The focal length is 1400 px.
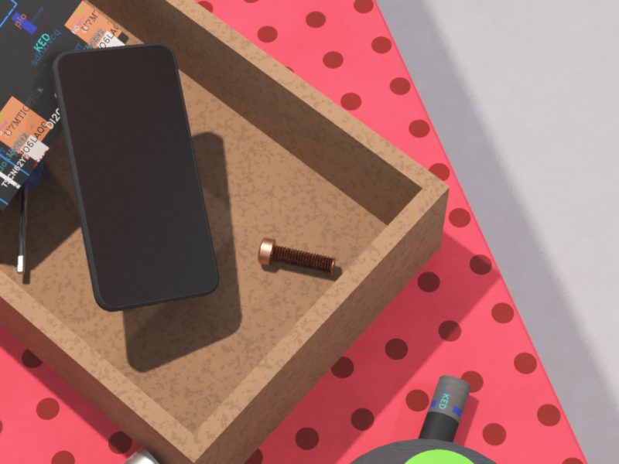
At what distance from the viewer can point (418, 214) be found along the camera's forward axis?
0.74 m

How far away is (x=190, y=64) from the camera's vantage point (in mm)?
847

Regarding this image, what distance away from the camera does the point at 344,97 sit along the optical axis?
33.80 inches

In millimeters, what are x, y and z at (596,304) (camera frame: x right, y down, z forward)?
(321, 81, 1563)

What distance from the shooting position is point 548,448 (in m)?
0.76

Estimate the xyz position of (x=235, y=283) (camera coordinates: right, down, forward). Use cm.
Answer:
(-4.2, 2.9, 80.1)

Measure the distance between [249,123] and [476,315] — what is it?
0.595 feet

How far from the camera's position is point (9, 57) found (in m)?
0.75

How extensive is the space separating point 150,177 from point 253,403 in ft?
0.47

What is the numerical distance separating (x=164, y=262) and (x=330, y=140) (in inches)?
4.59

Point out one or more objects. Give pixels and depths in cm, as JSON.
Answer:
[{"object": "phone", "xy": [135, 175], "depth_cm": 75.5}]

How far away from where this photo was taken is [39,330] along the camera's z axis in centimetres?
71.3

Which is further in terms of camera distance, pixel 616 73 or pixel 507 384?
pixel 616 73

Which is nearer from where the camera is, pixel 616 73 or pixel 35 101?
pixel 35 101

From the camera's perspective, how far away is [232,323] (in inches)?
31.10

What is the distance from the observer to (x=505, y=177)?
1.64 m

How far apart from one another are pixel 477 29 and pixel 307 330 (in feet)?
3.55
